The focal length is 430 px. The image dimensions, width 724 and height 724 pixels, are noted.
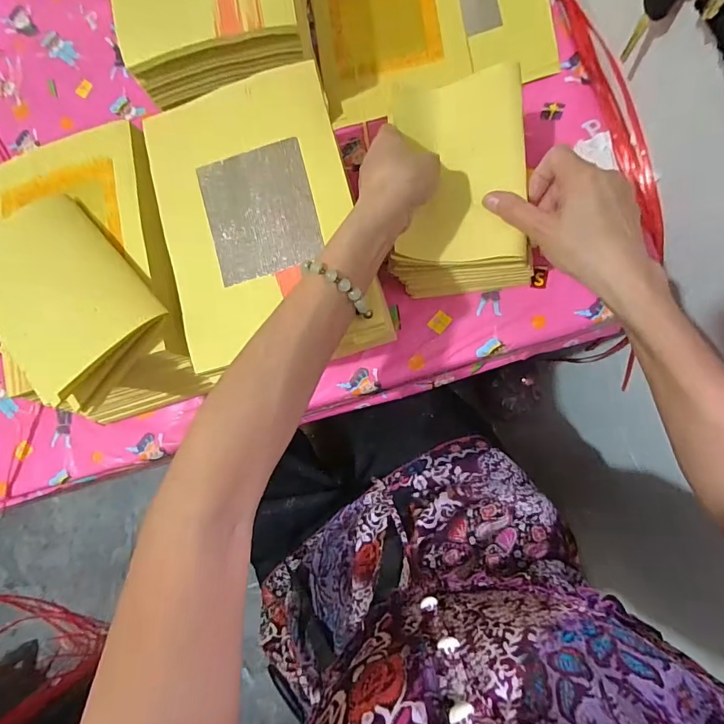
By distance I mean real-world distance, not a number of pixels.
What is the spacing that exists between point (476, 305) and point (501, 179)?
12.0cm

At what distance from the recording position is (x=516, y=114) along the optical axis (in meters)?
0.363

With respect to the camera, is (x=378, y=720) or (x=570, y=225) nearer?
(x=378, y=720)

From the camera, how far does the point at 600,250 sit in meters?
0.302

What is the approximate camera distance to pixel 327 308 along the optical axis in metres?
0.280

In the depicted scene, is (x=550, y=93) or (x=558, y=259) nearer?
(x=558, y=259)

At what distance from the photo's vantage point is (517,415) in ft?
3.338

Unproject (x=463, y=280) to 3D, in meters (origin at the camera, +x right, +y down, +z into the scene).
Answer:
(0.096, -0.076, 0.404)

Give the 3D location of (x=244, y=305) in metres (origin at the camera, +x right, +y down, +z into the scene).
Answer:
(-0.096, -0.046, 0.351)

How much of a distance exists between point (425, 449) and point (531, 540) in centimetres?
17.7

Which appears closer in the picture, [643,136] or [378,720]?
[378,720]

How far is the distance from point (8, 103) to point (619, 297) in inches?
28.78

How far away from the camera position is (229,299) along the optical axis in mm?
352

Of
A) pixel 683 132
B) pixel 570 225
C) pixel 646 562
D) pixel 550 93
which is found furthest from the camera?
pixel 646 562

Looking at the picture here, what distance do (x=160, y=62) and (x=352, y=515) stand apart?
512 mm

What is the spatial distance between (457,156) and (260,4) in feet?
0.695

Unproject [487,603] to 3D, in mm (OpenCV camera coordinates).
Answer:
(86, 165, 291)

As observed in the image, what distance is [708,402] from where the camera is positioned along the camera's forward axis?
0.300 m

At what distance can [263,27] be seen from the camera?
0.368m

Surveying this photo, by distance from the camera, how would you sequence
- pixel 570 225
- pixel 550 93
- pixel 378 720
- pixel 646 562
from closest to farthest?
pixel 378 720, pixel 570 225, pixel 550 93, pixel 646 562

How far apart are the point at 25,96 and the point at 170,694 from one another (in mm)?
688

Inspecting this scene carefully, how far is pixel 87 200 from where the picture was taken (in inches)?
15.06

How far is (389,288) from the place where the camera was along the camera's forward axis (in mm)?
451
